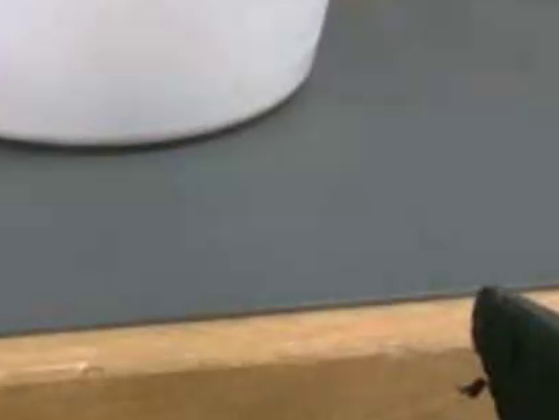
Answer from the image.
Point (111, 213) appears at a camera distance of 0.20 m.
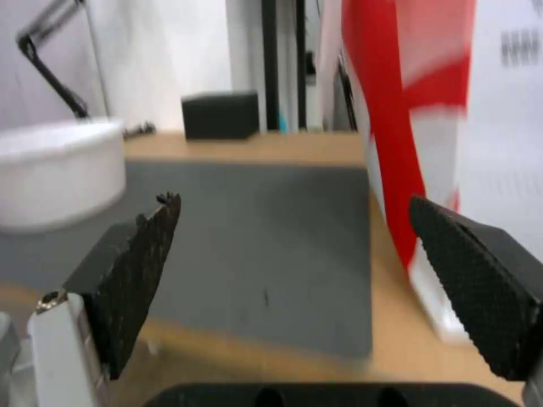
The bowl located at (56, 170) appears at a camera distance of 0.38 m.
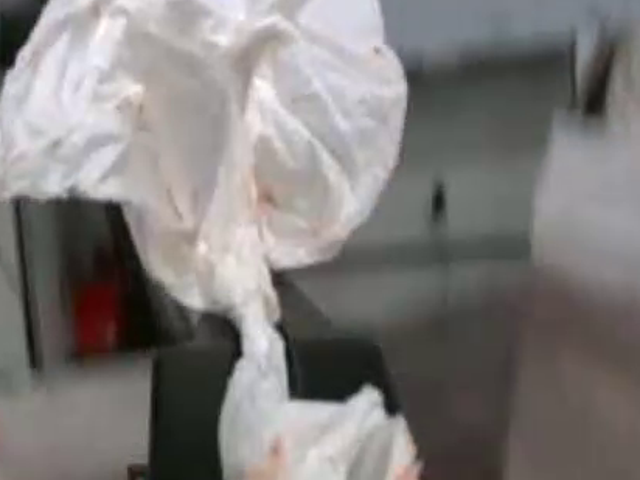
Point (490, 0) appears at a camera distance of 2.71 m.
